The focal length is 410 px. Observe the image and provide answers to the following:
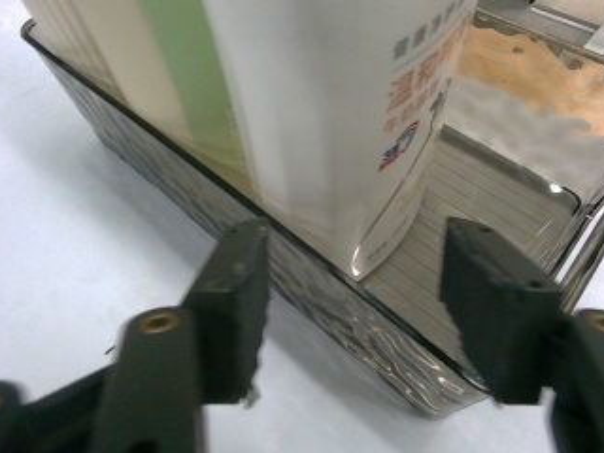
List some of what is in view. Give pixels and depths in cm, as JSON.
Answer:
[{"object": "metal basket", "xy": [336, 302], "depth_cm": 14.5}, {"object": "white bottle", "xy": [346, 114], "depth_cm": 10.3}]

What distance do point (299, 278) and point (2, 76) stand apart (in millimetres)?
295

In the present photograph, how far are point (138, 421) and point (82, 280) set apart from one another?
0.622ft

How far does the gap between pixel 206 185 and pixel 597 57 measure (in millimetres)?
173

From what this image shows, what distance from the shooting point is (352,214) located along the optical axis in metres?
0.14

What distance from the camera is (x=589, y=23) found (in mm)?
1277

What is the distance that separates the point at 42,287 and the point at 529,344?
0.23 m

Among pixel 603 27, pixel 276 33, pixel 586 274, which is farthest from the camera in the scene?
pixel 603 27

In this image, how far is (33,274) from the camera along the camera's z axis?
22.1cm

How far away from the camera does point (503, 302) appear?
0.07 metres

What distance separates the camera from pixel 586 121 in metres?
0.19

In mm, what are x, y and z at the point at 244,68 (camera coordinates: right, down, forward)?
(-14, -38, 99)

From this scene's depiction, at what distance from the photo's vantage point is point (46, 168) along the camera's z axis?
25.8cm

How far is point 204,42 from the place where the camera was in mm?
128

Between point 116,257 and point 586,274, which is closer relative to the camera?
point 586,274

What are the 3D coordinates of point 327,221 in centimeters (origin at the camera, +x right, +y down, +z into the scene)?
(0.9, -0.2, 13.8)

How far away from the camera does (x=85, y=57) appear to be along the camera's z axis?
0.599 feet

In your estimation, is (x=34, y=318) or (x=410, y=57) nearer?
(x=410, y=57)
